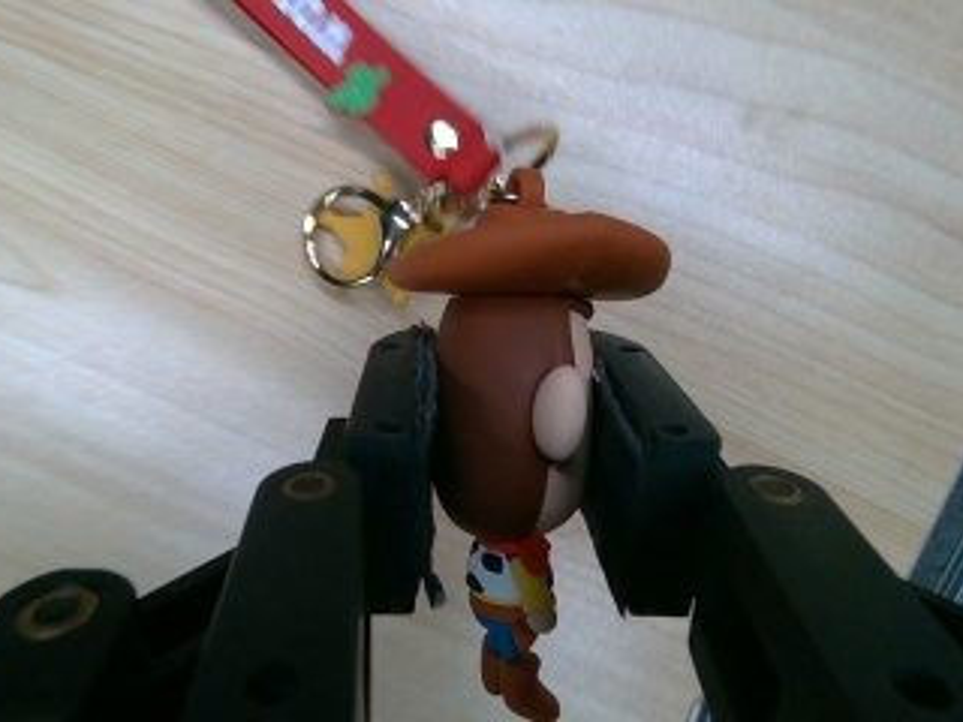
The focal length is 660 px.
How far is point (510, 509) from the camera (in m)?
0.085
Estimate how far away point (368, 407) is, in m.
0.082
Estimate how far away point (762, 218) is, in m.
0.162
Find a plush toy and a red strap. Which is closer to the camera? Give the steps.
Plush toy: pixel (510, 458), depth ≈ 8.6 cm
Red strap: pixel (320, 31), depth ≈ 14.6 cm
Depths: 8.6 < 14.6
Closer to the camera: plush toy
